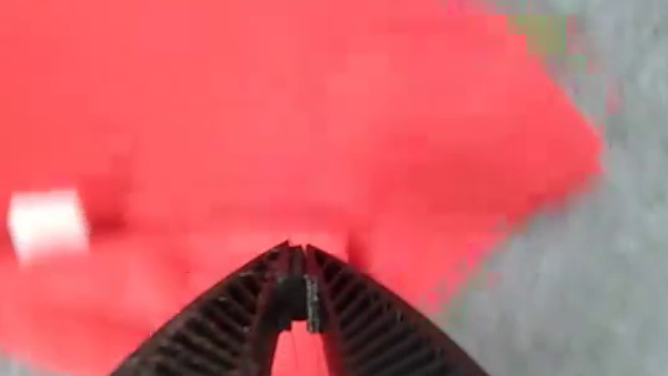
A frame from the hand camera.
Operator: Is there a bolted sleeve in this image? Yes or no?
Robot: no
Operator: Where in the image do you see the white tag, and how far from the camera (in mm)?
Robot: (48, 225), 170 mm
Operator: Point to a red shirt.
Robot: (263, 57)
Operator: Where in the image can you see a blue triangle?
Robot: no blue triangle visible
